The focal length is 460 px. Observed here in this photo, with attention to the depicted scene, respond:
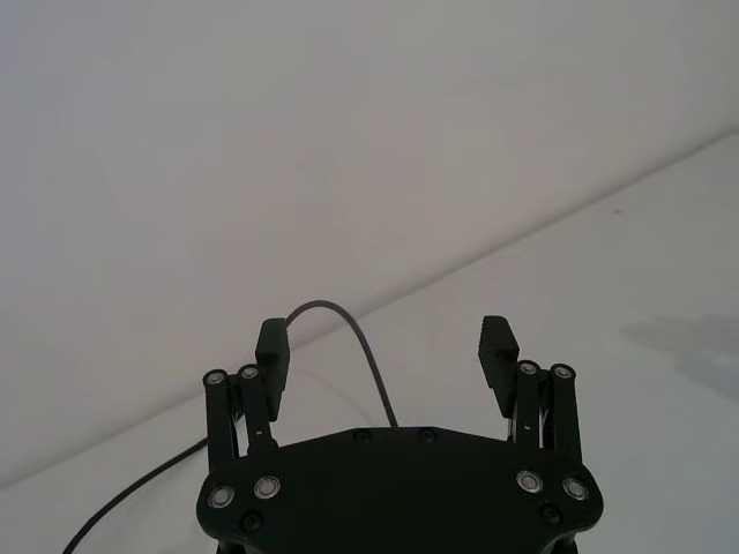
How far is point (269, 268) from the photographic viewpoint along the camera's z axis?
0.387m

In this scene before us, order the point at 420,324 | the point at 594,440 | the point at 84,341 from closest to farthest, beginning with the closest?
the point at 594,440
the point at 84,341
the point at 420,324

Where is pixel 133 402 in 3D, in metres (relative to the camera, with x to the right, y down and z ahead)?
(-0.190, 0.100, 0.365)

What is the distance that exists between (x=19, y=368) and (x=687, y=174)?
708 millimetres

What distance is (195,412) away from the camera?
1.266 feet

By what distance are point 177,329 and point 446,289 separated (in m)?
0.245

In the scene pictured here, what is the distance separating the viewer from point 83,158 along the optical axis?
29.1 cm

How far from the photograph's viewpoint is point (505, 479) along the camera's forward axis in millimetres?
101

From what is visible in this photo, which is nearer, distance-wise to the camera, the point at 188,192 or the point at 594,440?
the point at 594,440

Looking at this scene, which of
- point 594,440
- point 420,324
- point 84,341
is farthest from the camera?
point 420,324

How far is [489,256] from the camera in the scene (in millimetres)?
474

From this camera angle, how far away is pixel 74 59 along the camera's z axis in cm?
27.3

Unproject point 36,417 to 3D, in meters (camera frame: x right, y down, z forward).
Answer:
(-0.243, 0.101, 0.329)

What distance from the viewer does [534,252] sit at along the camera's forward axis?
1.521 ft

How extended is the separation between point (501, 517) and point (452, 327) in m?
0.307

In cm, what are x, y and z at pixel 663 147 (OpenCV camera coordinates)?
(39.1, -17.5, 59.6)

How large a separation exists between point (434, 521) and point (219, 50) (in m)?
0.325

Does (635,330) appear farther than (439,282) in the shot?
No

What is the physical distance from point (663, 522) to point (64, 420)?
1.294 ft

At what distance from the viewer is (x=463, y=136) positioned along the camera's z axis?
0.453 m

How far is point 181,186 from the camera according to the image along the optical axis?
12.91 inches

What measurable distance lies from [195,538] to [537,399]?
0.255m
